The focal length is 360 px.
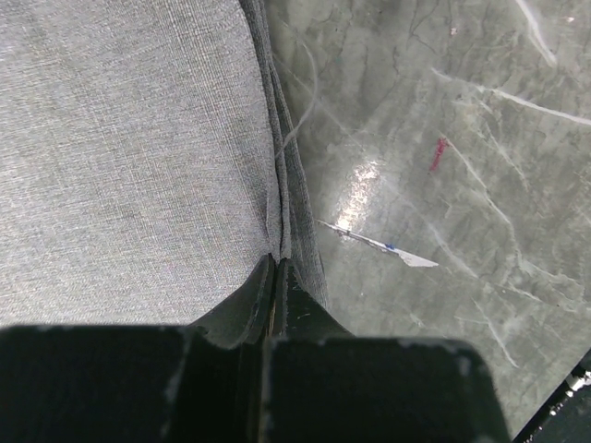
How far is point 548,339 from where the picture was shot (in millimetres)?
191

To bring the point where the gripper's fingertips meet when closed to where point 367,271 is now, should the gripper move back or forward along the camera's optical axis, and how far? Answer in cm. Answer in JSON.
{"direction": "forward", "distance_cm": 2.7}

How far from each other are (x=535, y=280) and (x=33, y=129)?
23.9cm

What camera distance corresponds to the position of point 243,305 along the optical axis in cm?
9.4

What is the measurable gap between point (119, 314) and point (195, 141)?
94 millimetres

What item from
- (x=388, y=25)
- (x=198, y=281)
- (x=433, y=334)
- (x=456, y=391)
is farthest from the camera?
(x=433, y=334)

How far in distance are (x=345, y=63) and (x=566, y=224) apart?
128 mm

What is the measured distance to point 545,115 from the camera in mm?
151

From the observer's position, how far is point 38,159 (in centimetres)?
15.0

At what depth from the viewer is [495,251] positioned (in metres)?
0.173

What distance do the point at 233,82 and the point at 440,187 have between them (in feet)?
0.326

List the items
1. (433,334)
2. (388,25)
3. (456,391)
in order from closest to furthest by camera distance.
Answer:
(456,391) < (388,25) < (433,334)

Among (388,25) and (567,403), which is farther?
(567,403)

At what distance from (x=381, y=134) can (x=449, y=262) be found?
7.2 centimetres

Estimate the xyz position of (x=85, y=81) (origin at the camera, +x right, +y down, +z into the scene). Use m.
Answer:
(-0.082, -0.056, 0.140)

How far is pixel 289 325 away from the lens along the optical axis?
3.15 inches

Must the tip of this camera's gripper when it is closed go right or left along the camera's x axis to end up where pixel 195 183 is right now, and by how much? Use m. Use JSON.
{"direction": "left", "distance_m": 0.036}

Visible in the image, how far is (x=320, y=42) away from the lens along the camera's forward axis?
140 millimetres

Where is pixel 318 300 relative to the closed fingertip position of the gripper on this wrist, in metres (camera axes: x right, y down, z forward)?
(0.018, 0.020, 0.030)

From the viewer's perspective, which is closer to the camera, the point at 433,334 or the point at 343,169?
the point at 343,169

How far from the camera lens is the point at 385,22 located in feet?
0.453

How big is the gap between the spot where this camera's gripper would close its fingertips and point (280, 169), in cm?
4.1

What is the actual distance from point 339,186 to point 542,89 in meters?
0.092

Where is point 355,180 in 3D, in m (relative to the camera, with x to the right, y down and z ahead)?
(0.027, -0.019, 0.160)

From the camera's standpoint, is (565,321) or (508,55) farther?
(565,321)

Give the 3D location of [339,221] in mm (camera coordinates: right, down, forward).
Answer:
(21, -1, 167)

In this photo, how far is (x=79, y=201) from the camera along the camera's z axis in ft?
0.511
